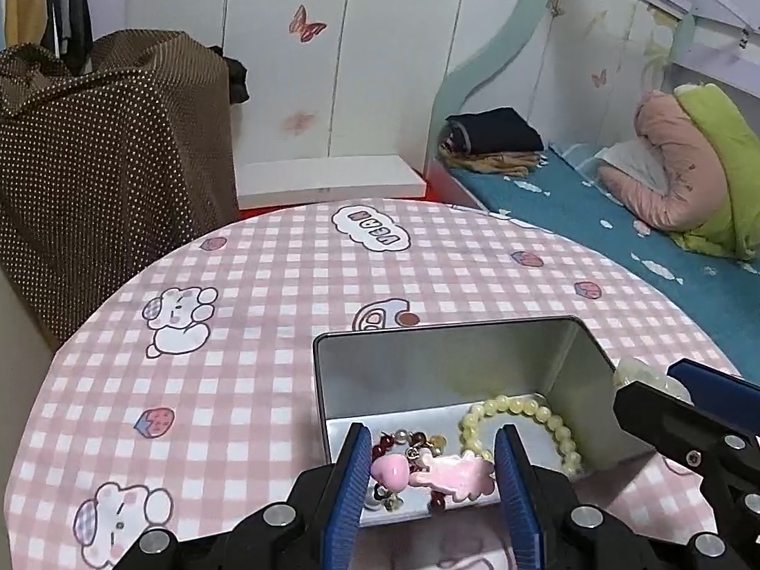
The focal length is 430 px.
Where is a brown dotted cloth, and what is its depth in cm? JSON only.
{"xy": [92, 175], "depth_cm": 52.0}
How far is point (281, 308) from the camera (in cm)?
30.2
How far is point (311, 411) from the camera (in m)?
0.238
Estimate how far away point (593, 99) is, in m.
1.576
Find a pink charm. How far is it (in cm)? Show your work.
Pixel: (464, 475)
Edges: (447, 494), (464, 451)
Apparent span = √((464 − 447)² + (494 − 451)²) = 46 px
Actual span ≈ 1.4 cm
Distance from the camera = focal length × actual span ÷ apparent span = 430 × 1.4 ÷ 46 = 13.1 cm
